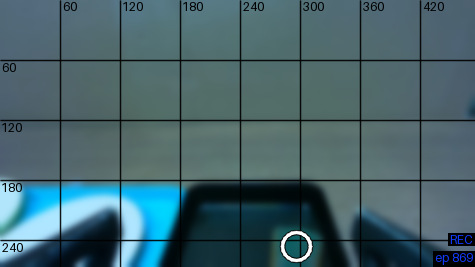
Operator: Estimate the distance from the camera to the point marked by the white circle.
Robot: Approximately 0.259 m
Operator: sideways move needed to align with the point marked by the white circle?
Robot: Right 0.065 m
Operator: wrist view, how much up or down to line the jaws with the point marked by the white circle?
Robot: Down 0.148 m
